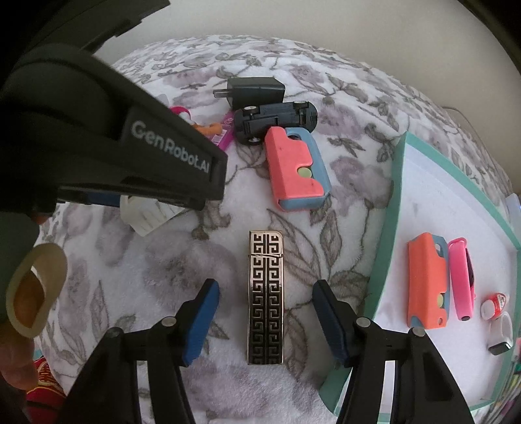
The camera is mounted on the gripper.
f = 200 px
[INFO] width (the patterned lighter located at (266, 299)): 0.7 inches.
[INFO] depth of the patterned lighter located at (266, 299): 4.0 inches.
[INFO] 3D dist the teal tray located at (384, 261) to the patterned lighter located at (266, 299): 2.9 inches.
